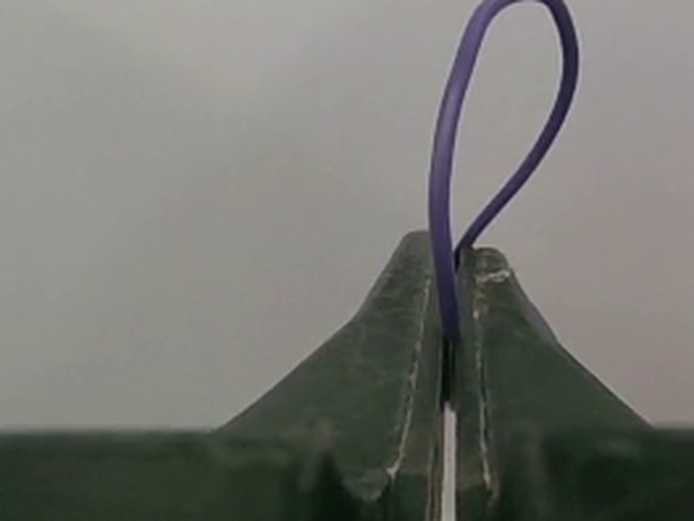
Depth reading at the spot at pixel column 390, row 340?
104 mm
How far apart are the spot at pixel column 442, row 340 and the spot at pixel column 390, row 340 in real space, point to point?
6 mm
In this picture, how far from the camera is the spot at pixel column 679, row 306?
643 mm
If I'm looking through this camera, how far away is the spot at pixel column 495, row 377?
93 mm
From the camera's point of view, which is nearer: the spot at pixel column 114, row 330 or the spot at pixel column 450, row 330?
The spot at pixel column 450, row 330
Depth comparison between the spot at pixel column 442, row 340 and the spot at pixel column 293, row 503: which is farther?
The spot at pixel column 442, row 340
